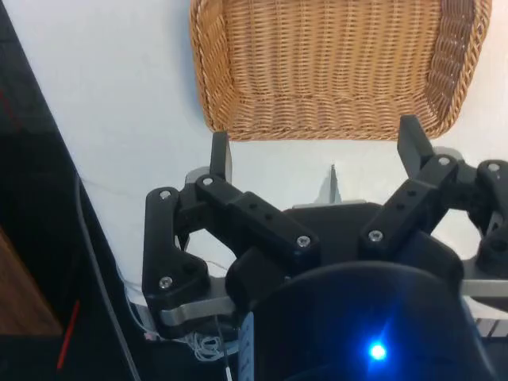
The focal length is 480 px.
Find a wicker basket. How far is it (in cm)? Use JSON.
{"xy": [290, 69], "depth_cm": 57.4}
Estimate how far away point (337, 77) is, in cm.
58.3
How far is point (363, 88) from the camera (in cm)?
59.4
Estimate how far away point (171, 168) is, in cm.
71.2
